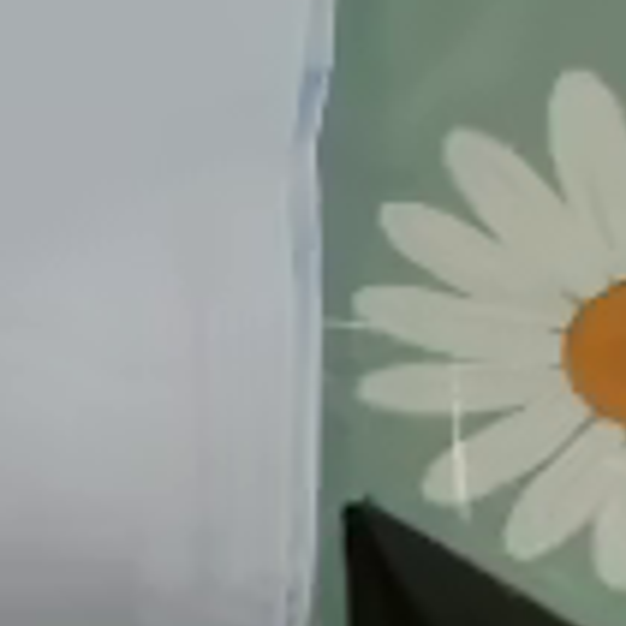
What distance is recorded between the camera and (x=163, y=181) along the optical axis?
268 millimetres

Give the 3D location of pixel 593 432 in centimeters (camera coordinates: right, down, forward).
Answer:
(5.5, 2.4, 28.2)

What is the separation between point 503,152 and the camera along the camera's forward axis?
252 millimetres

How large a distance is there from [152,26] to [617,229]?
9.2 cm

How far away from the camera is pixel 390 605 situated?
17.5 cm

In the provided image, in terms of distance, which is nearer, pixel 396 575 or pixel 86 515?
pixel 396 575

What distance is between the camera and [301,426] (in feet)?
0.97

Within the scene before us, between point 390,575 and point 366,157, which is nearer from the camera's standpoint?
point 390,575

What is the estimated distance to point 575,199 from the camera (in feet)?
0.83

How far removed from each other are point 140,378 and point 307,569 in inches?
2.44

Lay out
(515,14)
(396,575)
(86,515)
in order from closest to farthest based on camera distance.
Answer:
1. (396,575)
2. (515,14)
3. (86,515)

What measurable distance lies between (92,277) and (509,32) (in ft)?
0.33

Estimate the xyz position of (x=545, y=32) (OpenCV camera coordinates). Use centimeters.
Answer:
(3.9, -4.8, 23.9)

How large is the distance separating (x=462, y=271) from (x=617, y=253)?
1.11 inches

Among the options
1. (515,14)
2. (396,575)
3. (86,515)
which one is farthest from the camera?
(86,515)

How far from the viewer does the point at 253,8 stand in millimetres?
245

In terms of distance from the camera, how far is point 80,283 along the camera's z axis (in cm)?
28.5

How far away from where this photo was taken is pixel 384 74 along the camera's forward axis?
0.25 metres

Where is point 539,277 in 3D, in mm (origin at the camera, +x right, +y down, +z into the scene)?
(42, -7, 265)

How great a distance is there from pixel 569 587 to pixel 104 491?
10.5 centimetres

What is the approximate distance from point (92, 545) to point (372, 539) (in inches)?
6.32

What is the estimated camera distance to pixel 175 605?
1.096 ft
